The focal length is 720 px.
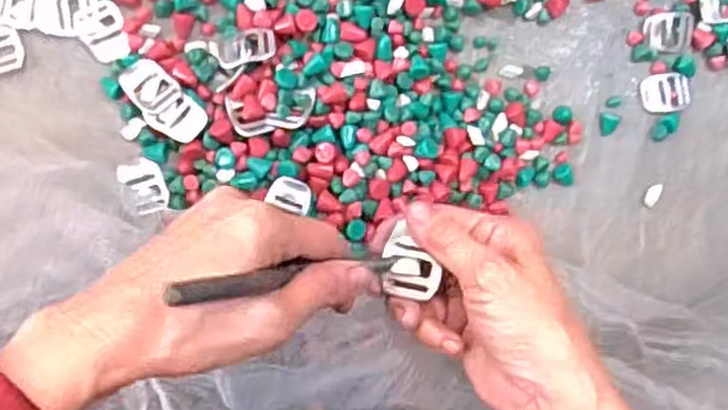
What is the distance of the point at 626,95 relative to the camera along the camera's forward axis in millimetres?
528

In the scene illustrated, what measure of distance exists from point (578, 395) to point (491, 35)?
29.5 cm

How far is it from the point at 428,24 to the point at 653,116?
0.181 m

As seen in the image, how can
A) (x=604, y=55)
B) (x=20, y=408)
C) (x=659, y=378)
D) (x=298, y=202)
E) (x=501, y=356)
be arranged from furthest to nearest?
1. (x=604, y=55)
2. (x=298, y=202)
3. (x=659, y=378)
4. (x=501, y=356)
5. (x=20, y=408)

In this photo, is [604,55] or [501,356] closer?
[501,356]

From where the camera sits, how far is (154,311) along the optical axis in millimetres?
281

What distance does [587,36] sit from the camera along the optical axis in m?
0.524

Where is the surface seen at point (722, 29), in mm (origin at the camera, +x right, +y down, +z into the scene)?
(265, -130, 522)

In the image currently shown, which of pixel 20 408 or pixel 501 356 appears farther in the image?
pixel 501 356

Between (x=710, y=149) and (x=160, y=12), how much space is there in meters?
0.410

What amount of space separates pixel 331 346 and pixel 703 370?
0.707 ft

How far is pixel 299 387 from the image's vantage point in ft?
1.234

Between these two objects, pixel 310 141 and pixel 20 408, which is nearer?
pixel 20 408

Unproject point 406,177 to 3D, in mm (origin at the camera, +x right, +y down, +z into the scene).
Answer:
(29, -19, 491)

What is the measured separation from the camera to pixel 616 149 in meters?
0.531

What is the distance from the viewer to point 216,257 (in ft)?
0.958

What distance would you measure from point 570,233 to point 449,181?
10.4 centimetres

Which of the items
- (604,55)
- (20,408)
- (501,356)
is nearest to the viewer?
(20,408)

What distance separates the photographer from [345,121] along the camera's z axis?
0.486 m

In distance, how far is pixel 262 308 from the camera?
29.3 cm

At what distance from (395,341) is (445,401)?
0.129 feet

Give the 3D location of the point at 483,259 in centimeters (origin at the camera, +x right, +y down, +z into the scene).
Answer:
(5.3, 2.4, 31.8)

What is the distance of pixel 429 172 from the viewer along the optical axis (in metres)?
0.496
